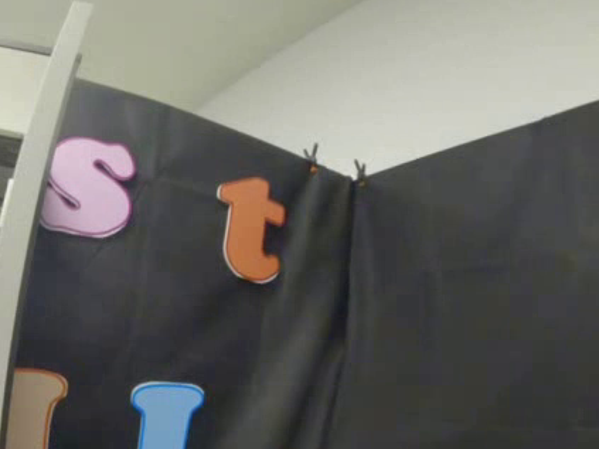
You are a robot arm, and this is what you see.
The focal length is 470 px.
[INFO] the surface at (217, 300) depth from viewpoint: 33.6 in
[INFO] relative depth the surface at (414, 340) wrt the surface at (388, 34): -22.1 in
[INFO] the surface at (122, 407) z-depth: 27.5 in
